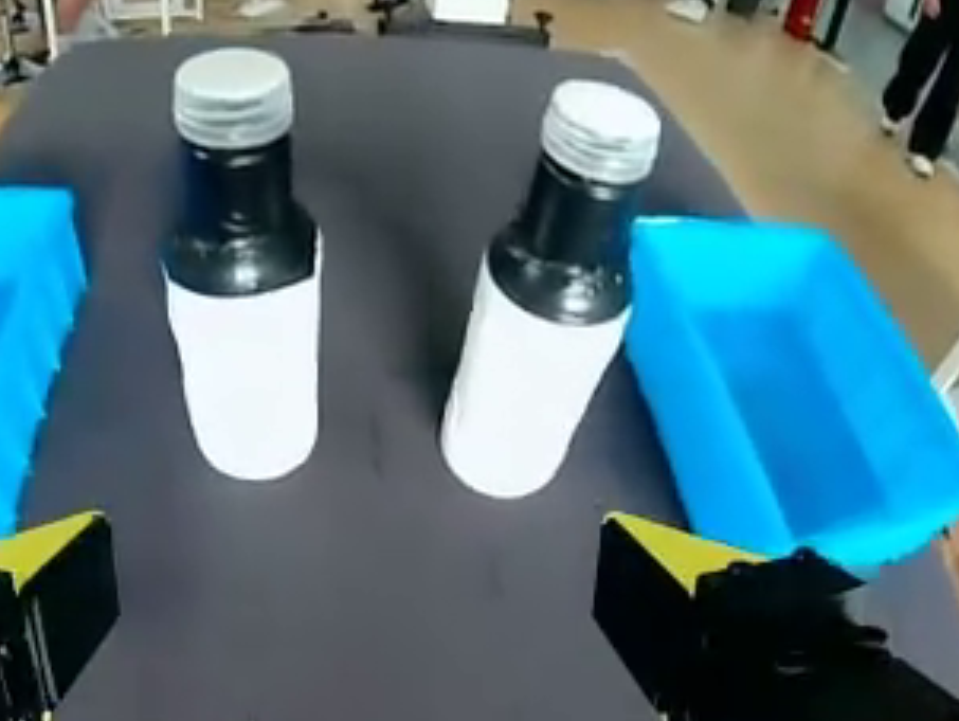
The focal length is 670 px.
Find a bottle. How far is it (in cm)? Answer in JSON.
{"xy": [554, 303], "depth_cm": 24.2}
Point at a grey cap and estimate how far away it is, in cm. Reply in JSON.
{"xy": [236, 90], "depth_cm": 19.9}
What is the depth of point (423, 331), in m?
0.41
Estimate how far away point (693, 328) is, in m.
0.33
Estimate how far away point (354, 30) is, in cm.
265.5
